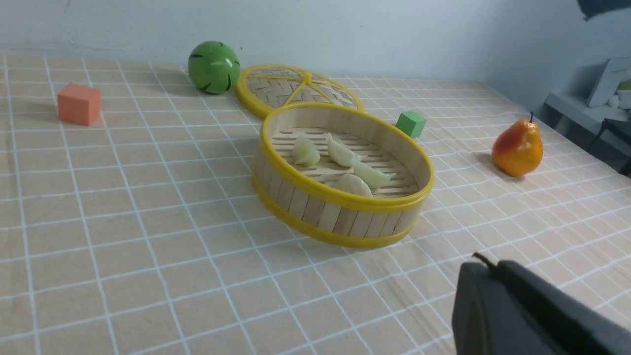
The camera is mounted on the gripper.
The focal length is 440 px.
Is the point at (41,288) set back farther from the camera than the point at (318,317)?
No.
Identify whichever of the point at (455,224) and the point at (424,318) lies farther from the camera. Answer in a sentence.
I'd go with the point at (455,224).
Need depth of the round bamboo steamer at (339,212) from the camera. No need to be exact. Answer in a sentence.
It's about 19 inches away.
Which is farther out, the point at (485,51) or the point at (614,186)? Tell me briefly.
Farther: the point at (485,51)
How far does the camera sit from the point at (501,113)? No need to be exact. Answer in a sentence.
That's 43 inches.
